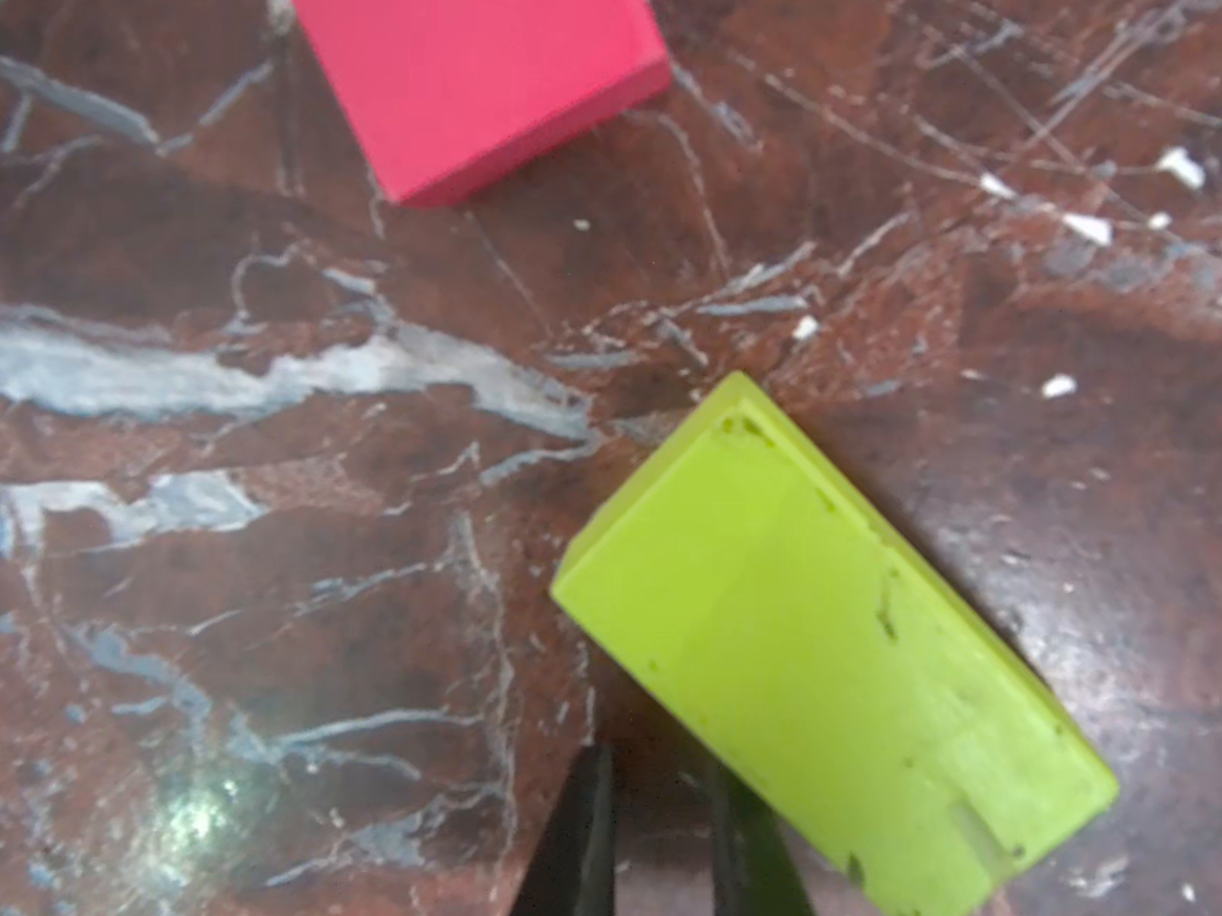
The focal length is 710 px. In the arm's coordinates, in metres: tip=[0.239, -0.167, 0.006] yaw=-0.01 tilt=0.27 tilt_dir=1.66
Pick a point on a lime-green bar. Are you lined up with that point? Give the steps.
Lime-green bar: pixel (826, 669)
Where the gripper would land: (668, 781)
Offset right in the image ≈ 0.018 m
Offset up in the image ≈ 0.025 m
Image right, in the arm's axes = (cos(yaw), sin(yaw)) = (cos(-0.01), sin(-0.01)) = (1.000, -0.010)
Image up, in the arm's axes = (-sin(yaw), cos(yaw)) = (0.010, 1.000)
Move = offset right × image right + offset up × image up = 0.018 × (1.000, -0.010) + 0.025 × (0.010, 1.000) = (0.018, 0.025) m
Target = tip + move = (0.239, -0.167) + (0.018, 0.025) = (0.257, -0.142) m
Length of the move = √(0.018² + 0.025²) = 0.031 m
Lined up (within 0.02 m)? 0.031 ≥ 0.02, so no
